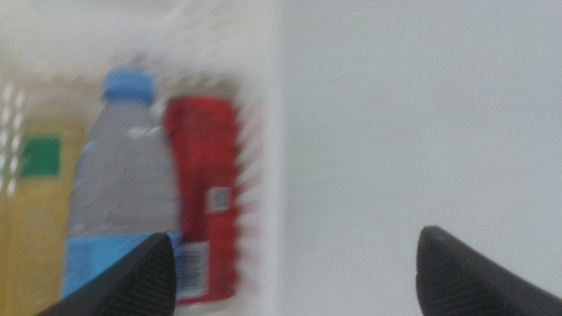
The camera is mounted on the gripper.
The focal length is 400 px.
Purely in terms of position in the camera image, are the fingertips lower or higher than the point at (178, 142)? Lower.
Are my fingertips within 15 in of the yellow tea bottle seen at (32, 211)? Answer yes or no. Yes.
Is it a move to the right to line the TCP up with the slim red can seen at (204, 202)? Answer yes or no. No.
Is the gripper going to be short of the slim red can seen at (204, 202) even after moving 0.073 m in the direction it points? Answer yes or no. Yes.
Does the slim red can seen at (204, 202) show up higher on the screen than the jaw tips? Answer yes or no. Yes.
